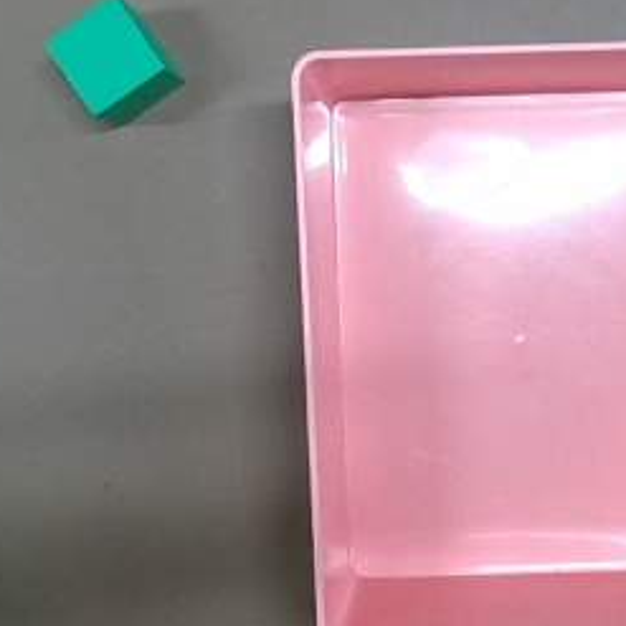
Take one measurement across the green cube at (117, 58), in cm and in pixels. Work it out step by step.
Physical size ≈ 5.4 cm
Edge pixels: (74, 89), (153, 34)
Size in the image = √((153 - 74)² + (89 - 34)²) = 96 px
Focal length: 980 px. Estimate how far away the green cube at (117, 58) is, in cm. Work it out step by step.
Distance = focal length · physical size / size in the image = 980 · 5.4 / 96 = 55.1 cm
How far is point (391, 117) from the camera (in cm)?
59.1
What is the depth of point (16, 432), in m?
0.625
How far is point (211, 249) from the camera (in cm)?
60.5
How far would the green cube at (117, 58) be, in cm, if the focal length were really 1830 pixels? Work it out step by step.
Distance = focal length · physical size / size in the image = 1830 · 5.4 / 96 = 102.9 cm
